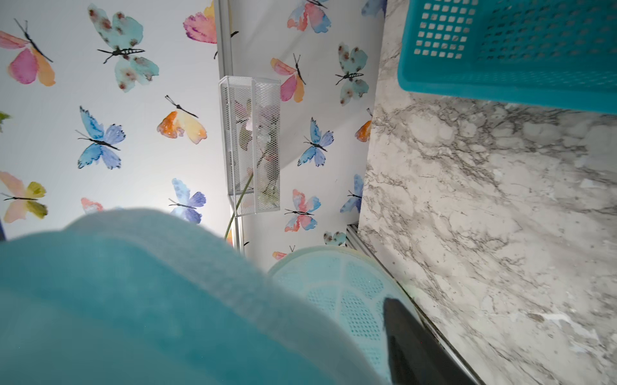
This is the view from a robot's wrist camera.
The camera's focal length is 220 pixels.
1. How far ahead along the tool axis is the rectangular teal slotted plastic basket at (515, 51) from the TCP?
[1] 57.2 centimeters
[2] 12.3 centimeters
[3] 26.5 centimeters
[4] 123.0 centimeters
3
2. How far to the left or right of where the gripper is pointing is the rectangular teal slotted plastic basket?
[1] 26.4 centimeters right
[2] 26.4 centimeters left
1
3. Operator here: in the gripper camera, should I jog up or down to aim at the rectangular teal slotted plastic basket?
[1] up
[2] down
1
